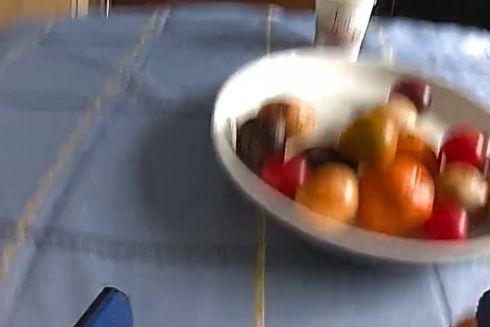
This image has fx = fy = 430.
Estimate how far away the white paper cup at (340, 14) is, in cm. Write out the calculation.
True size ~ 6.5 cm
Edges: (314, 6), (368, 24)
Size in pixels = sqrt((368 - 314)**2 + (24 - 6)**2) = 57 px
Depth = focal length * true size / size in pixels = 430 * 6.5 / 57 = 49.0 cm
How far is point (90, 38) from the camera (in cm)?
47.6
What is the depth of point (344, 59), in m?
0.412
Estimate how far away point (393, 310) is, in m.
0.230
